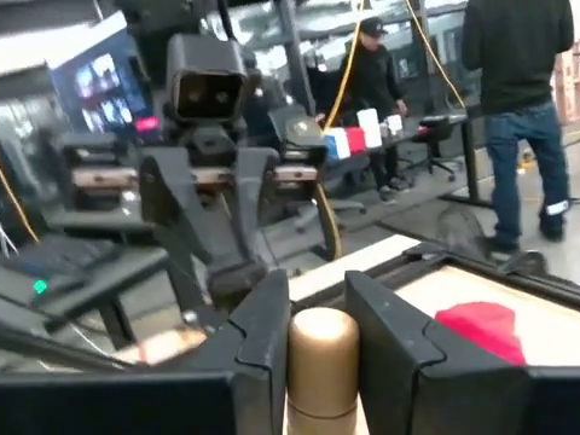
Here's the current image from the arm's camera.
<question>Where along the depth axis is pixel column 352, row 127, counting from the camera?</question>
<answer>around 249cm</answer>
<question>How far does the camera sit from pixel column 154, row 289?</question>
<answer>around 301cm</answer>
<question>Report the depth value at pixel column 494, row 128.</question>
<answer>around 224cm</answer>
